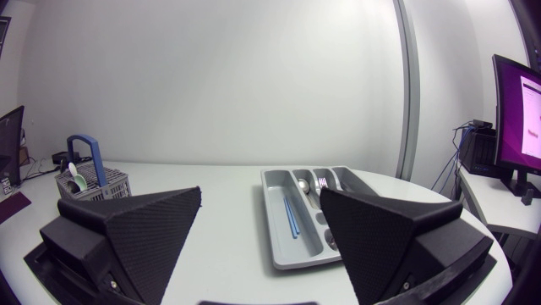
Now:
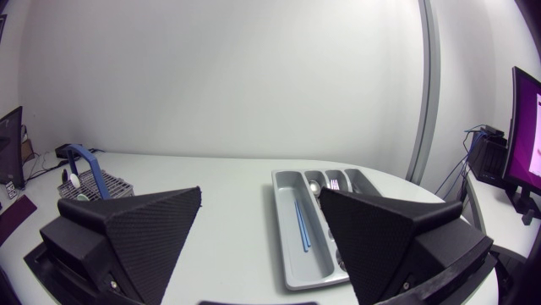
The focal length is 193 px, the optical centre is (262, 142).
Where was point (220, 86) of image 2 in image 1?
[212, 96]
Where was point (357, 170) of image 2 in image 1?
[346, 169]
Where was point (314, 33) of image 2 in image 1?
[299, 45]
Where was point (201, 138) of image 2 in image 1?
[194, 146]
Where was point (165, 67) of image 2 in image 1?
[161, 78]
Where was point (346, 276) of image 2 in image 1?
[336, 256]
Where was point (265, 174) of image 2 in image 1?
[255, 175]
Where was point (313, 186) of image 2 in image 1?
[301, 184]
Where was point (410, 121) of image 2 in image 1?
[396, 124]
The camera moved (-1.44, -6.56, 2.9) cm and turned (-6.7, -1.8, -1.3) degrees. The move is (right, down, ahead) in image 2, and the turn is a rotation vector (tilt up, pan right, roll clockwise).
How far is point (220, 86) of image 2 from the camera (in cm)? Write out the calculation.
In image 1: (212, 96)
Lens distortion: small
Corrected for the turn = (212, 96) rotated by (6.7, 1.8, 1.3) degrees = (218, 71)
Parallax in y = 71 - 86 = -15 px
Pixels from centre = 71 - 142 = -71 px
Depth = (focal length * move down - pixels from centre * move ahead) / parallax = (193 * (-6.56) - (-71) * 2.9) / (-15) = (-1266.08 - (-205.9)) / (-15) = -1060.18 / (-15) = 70.7 cm
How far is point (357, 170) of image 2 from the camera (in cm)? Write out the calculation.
In image 1: (346, 169)
Lens distortion: too large to triangulate
Depth ~ 54.8 cm
